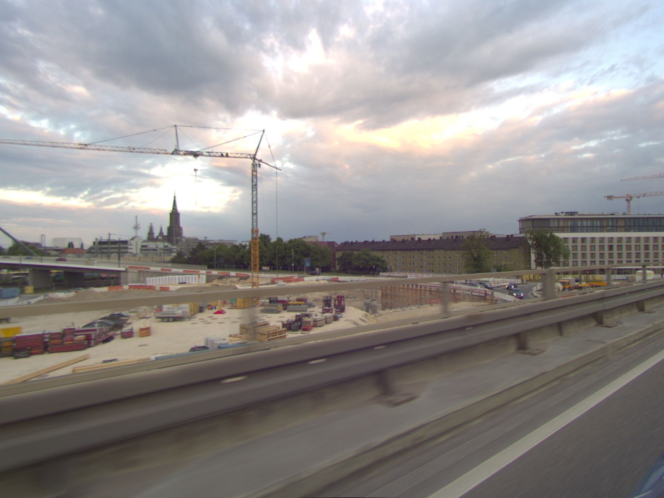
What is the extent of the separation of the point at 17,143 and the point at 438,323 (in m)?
84.2

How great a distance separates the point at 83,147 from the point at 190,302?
44738mm

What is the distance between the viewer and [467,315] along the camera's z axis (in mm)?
65816

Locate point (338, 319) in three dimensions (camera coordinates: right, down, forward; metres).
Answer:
(0.93, 9.04, 54.71)

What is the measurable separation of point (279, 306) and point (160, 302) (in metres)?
17.7

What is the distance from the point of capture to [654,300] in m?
8.92

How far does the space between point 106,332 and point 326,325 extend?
1055 inches

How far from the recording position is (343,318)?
184ft

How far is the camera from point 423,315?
66236mm

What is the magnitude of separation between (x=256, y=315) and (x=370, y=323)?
639 inches

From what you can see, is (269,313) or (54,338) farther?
(269,313)

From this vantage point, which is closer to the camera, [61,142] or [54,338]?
[54,338]

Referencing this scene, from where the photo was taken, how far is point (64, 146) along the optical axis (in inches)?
3190

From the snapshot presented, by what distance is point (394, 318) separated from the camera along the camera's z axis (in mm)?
64255

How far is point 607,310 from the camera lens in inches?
284

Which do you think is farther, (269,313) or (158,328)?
(269,313)

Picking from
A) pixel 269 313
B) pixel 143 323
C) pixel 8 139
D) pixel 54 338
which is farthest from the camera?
pixel 8 139

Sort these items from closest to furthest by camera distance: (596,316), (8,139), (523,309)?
(596,316) → (523,309) → (8,139)

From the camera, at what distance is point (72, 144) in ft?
267

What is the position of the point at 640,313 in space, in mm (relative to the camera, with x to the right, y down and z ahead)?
(5995, 1212, 7756)

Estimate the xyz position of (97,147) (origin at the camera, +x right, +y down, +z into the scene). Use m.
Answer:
(-45.21, -18.95, 81.52)

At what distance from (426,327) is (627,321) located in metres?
50.4

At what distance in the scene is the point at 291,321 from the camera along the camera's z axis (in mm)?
49252
